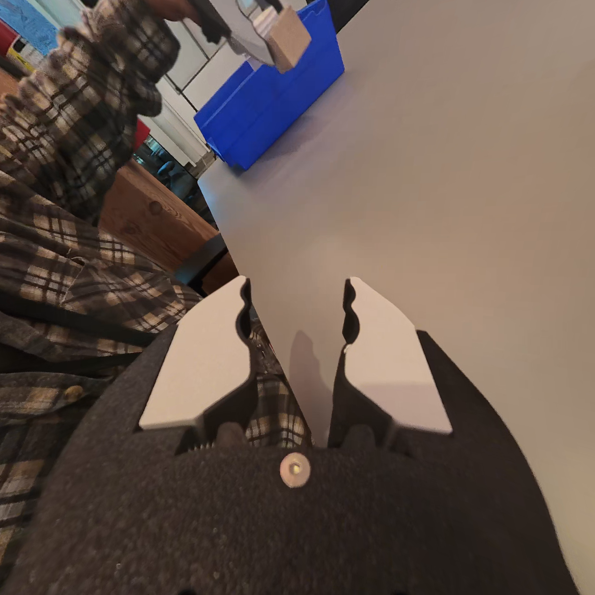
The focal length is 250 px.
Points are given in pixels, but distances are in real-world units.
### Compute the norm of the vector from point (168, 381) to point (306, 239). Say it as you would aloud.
two hundred thirty-eight millimetres

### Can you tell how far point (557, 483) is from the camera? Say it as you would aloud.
one hundred six millimetres

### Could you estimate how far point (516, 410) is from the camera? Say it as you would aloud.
one hundred twenty-four millimetres

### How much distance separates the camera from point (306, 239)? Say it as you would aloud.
two hundred eighty-six millimetres

